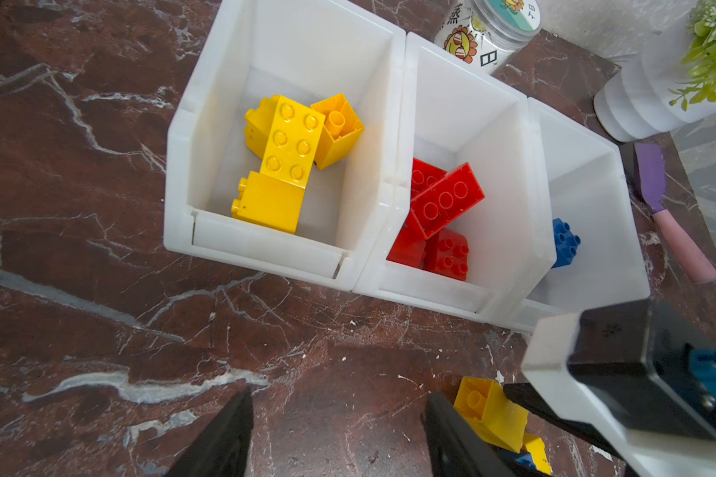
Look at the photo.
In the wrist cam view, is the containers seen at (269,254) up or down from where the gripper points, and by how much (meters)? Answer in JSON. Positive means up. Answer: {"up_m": 0.005}
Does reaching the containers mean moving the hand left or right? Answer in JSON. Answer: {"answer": "left"}
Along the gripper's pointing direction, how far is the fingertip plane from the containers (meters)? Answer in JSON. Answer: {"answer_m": 0.092}
